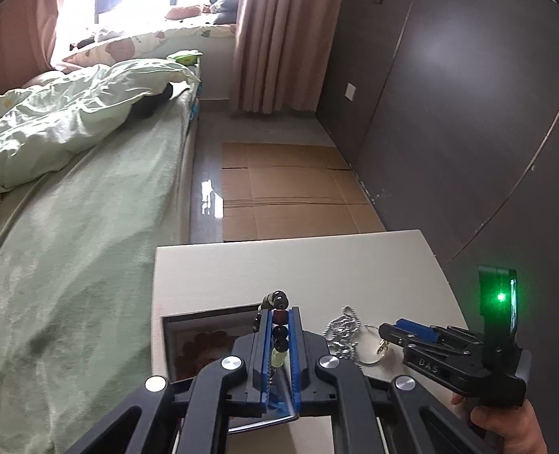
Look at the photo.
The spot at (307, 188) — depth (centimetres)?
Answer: 114.9
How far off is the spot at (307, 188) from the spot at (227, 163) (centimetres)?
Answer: 41.7
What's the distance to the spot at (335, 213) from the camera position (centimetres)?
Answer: 106.4
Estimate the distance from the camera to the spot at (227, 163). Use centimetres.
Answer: 120.2
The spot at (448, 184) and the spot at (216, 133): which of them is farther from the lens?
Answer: spot at (216, 133)
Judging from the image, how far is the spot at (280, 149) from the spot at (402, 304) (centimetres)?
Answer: 119.2
